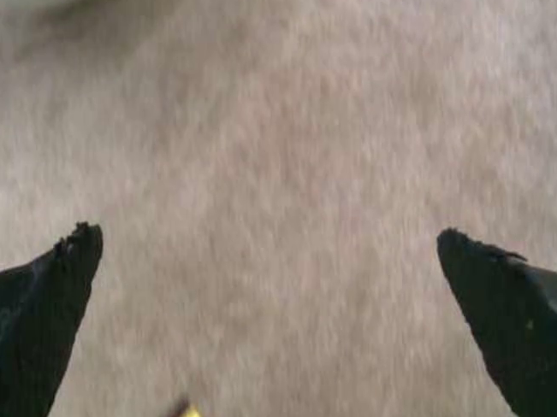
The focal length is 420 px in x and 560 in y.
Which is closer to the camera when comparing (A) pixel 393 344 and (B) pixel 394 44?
(A) pixel 393 344

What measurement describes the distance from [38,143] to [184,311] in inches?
7.88

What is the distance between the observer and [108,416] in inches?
10.20

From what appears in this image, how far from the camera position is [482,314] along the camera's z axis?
10.9 centimetres

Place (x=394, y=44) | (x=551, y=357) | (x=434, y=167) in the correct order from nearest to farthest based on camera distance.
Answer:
(x=551, y=357) → (x=434, y=167) → (x=394, y=44)

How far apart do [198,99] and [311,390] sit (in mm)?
229

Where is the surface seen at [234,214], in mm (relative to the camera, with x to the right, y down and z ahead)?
(-37, 4, 333)

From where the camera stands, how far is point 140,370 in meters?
0.274

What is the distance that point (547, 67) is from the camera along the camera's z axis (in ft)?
1.333

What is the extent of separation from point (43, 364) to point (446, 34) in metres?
0.433

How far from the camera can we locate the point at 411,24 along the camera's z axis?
17.23 inches

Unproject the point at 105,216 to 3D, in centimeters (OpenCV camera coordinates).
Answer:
(-14.4, 0.5, 33.3)

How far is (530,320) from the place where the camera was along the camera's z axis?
0.304 ft

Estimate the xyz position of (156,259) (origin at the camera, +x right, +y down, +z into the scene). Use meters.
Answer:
(-0.095, 0.030, 0.314)

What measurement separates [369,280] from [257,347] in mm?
89

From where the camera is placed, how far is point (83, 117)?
384 mm

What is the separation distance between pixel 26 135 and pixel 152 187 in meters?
0.141

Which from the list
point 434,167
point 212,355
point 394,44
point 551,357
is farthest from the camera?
point 394,44

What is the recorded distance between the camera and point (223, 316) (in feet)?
0.961

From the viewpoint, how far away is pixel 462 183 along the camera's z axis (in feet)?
1.137

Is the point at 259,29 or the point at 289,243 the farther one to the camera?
the point at 259,29

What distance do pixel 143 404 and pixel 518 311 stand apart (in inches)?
9.21

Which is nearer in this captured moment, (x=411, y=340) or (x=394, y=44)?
(x=411, y=340)
